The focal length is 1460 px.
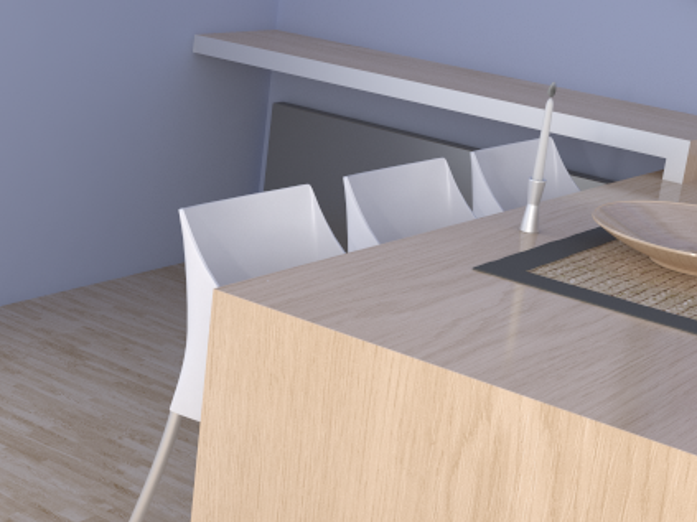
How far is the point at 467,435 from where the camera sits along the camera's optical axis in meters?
2.43

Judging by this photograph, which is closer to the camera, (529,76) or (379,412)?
(379,412)

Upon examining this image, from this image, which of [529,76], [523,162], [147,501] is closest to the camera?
[147,501]

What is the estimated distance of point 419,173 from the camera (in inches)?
146

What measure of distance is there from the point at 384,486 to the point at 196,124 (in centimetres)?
288

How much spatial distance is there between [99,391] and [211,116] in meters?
1.52

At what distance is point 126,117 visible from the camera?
490cm

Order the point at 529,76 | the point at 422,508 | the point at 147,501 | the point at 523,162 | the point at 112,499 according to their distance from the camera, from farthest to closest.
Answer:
the point at 529,76, the point at 523,162, the point at 112,499, the point at 147,501, the point at 422,508

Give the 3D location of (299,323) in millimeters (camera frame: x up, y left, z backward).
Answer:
(-112, 89, -2596)

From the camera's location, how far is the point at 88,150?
15.7ft

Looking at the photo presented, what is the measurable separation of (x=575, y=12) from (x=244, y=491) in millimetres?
2533

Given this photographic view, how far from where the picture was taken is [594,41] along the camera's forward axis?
15.5ft

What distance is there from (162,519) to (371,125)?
7.19 feet

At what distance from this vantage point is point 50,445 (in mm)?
3657

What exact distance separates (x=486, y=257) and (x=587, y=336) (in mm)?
493

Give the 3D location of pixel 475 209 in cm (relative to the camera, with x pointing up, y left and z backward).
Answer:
(13, -33, -389)

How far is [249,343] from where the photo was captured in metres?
2.67

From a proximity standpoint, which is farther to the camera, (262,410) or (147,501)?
(147,501)

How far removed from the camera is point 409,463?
8.21 ft

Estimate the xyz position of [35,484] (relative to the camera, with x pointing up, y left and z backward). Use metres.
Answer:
(-0.53, 0.75, -3.43)

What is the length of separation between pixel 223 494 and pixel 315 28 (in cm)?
289

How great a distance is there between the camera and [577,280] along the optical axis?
304 cm

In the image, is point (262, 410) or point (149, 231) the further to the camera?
point (149, 231)
